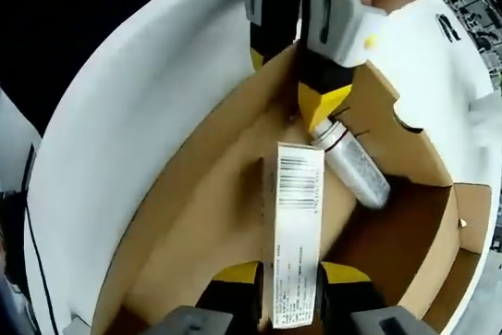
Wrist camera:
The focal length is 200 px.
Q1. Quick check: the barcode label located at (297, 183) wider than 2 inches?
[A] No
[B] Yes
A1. [A] No

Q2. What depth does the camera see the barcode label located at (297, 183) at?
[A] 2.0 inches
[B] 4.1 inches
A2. [B] 4.1 inches

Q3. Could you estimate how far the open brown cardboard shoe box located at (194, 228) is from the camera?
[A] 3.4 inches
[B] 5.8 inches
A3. [B] 5.8 inches

